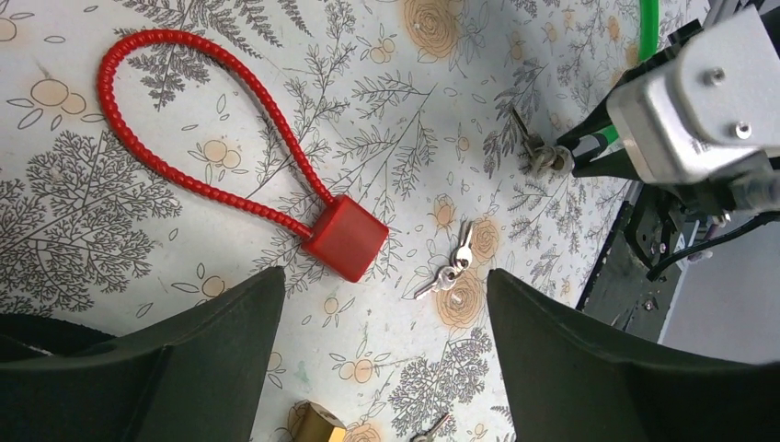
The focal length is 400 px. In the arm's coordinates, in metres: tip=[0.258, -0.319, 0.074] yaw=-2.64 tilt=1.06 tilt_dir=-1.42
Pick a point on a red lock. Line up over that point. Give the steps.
Red lock: pixel (348, 238)
Where the gripper would land: (330, 271)
Offset right in the image ≈ 0.006 m
Offset up in the image ≈ 0.016 m
Image right, in the arm's axes = (cos(yaw), sin(yaw)) = (cos(-2.64), sin(-2.64)) = (-0.877, -0.481)
Image up, in the arm's axes = (-sin(yaw), cos(yaw)) = (0.481, -0.877)
Move = offset right × image right + offset up × image up = 0.006 × (-0.877, -0.481) + 0.016 × (0.481, -0.877) = (0.002, -0.017) m
Target = tip + move = (0.258, -0.319) + (0.002, -0.017) = (0.260, -0.336) m
Length of the move = √(0.002² + (-0.017)²) = 0.017 m
Lined up before moving (within 0.02 m)? 0.017 < 0.02, so yes
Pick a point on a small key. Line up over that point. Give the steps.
Small key: pixel (448, 273)
Where the gripper would land: (330, 271)
Offset right in the image ≈ 0.082 m
Offset up in the image ≈ -0.003 m
Image right, in the arm's axes = (cos(yaw), sin(yaw)) = (cos(-2.64), sin(-2.64)) = (-0.877, -0.481)
Image up, in the arm's axes = (-sin(yaw), cos(yaw)) = (0.481, -0.877)
Move = offset right × image right + offset up × image up = 0.082 × (-0.877, -0.481) + (-0.003) × (0.481, -0.877) = (-0.073, -0.037) m
Target = tip + move = (0.258, -0.319) + (-0.073, -0.037) = (0.185, -0.356) m
Length of the move = √((-0.073)² + (-0.037)²) = 0.082 m
Lined up before moving (within 0.02 m)? 0.082 ≥ 0.02, so no
